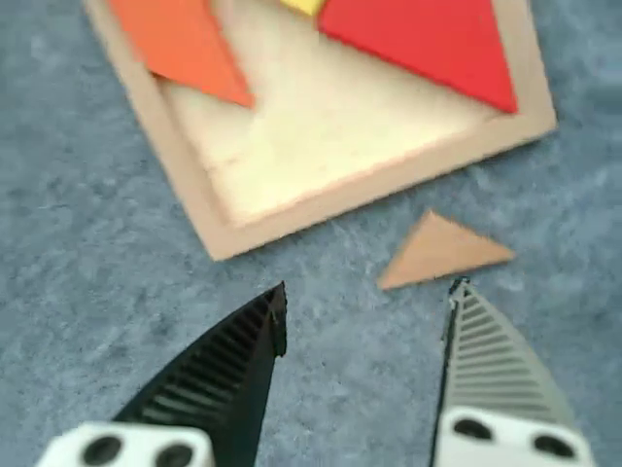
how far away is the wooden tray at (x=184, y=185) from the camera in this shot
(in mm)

~150 mm

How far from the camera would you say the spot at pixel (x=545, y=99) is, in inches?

~5.3 in

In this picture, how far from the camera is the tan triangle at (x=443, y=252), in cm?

~15.2 cm

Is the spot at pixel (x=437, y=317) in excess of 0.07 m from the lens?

Yes

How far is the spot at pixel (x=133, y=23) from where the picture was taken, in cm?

~13.4 cm

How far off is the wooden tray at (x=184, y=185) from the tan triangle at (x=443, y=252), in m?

~0.092 m

